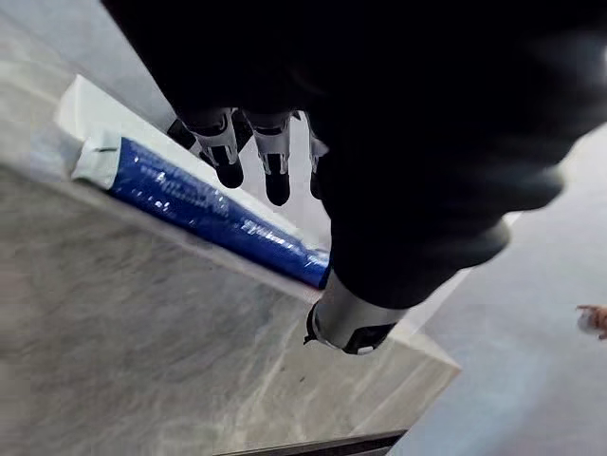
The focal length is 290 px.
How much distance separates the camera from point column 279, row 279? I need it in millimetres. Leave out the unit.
161
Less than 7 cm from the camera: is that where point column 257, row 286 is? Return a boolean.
False
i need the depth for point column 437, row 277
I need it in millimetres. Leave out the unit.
69
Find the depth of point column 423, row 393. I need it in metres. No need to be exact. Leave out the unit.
0.43
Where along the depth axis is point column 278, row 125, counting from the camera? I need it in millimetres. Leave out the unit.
118
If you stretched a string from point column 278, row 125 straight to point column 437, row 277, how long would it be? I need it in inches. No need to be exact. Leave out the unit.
3
